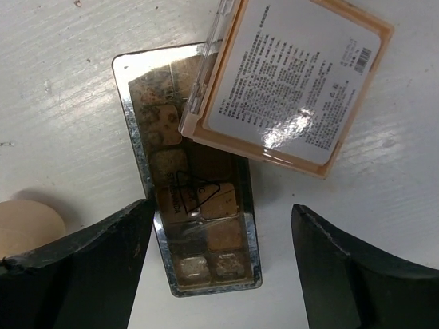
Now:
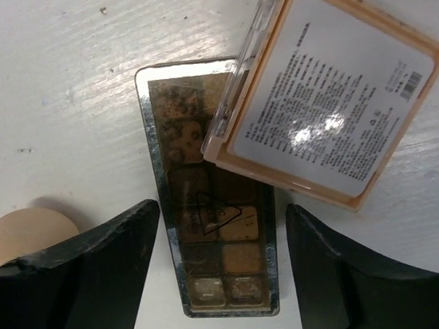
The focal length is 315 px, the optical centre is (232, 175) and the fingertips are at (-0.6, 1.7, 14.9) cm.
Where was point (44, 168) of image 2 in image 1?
[25, 161]
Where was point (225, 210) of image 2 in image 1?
[205, 187]
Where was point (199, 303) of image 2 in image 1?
[185, 283]
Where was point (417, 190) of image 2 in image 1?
[378, 158]
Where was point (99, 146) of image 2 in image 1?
[79, 135]
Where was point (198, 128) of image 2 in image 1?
[174, 111]
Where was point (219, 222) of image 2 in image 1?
[199, 200]
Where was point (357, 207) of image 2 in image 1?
[324, 174]
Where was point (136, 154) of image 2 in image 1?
[116, 141]
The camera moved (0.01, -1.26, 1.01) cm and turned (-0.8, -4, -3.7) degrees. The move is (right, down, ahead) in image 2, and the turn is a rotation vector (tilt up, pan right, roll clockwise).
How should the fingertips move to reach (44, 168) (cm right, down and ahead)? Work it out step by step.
Match in image 1: (25, 161)
Lens distortion: small
With the camera's turn undone = (25, 161) rotated by (0.8, 4, 3.7) degrees = (56, 145)
Disparity in y = 145 - 168 = -23 px
Pixels from centre = 145 - 175 = -30 px
Depth = (focal length * move down - pixels from centre * move ahead) / disparity = (315 * (-1.26) - (-30) * 1.01) / (-23) = (-396.9 - (-30.3)) / (-23) = -366.6 / (-23) = 15.9 cm
Right of the camera ≈ -9.6 cm
Down from the camera ≈ -0.3 cm
Offset = (right, down, depth) - fingertips = (-9.6, -0.3, 15.9) - (-0.6, 1.7, 14.9) = (-9.0, -2.0, 1.0) cm
Would closing now pinch that exact spot? no
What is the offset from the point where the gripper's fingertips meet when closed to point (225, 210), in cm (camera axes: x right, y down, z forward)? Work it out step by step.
Match in image 1: (205, 187)
Lens distortion: small
With the camera's turn undone = (205, 187) rotated by (0.8, 4, 3.7) degrees = (226, 182)
Disparity in y = 182 - 210 = -28 px
Pixels from centre = 182 - 175 = 7 px
Depth = (focal length * move down - pixels from centre * move ahead) / disparity = (315 * (-1.26) - 7 * 1.01) / (-28) = (-396.9 - 7.07) / (-28) = -403.97 / (-28) = 14.4 cm
Right of the camera = (x - centre x) * depth / focal length = (225 - 232) * 14.4 / 315 = -0.3 cm
Down from the camera = (y - centre y) * depth / focal length = (210 - 175) * 14.4 / 315 = 1.6 cm
Offset = (right, down, depth) - fingertips = (-0.3, 1.6, 14.4) - (-0.6, 1.7, 14.9) = (0.3, -0.1, -0.5) cm
Would closing now pinch that exact spot? yes
